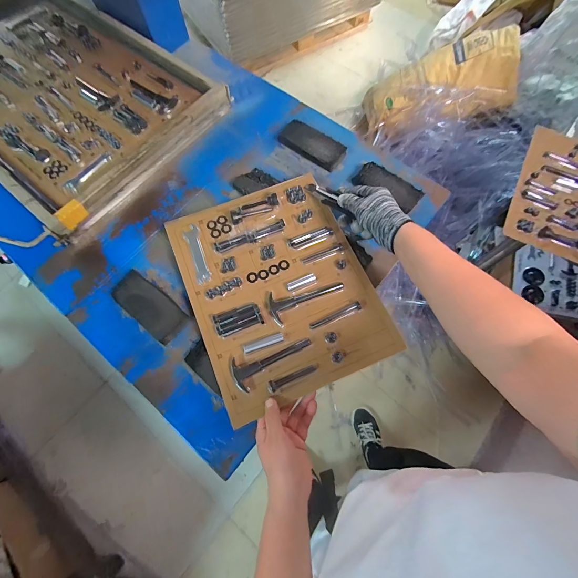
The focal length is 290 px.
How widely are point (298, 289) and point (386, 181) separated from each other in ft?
0.996

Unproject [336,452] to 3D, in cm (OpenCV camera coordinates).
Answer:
(21.2, 73.8, 132.9)

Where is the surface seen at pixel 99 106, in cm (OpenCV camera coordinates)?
(-44.8, -43.0, 69.7)

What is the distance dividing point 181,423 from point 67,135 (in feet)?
2.235

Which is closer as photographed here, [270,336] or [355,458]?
[270,336]

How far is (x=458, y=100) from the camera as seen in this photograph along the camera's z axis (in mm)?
1641

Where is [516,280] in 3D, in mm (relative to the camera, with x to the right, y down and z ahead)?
(973, -37, 1260)

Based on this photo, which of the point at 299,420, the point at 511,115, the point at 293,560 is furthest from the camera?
the point at 511,115

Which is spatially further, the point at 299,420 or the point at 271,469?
the point at 299,420

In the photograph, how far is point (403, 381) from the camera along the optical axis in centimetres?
145.2

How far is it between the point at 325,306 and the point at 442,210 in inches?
50.47

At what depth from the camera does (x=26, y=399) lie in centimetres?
150.3

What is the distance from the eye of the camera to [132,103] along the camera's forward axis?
2.281ft

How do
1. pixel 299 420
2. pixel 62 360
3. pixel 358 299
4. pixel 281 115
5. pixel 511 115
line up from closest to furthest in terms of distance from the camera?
pixel 299 420 → pixel 358 299 → pixel 281 115 → pixel 62 360 → pixel 511 115

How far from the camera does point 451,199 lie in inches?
61.72

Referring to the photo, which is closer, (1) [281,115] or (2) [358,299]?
(2) [358,299]

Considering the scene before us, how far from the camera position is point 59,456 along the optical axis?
1.362 m

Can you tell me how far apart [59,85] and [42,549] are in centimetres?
158.8

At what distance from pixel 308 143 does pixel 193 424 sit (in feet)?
1.960

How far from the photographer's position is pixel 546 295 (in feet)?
3.926

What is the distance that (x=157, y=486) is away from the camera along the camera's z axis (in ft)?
4.365

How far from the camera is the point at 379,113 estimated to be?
1817 millimetres

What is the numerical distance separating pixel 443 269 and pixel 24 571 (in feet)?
5.538
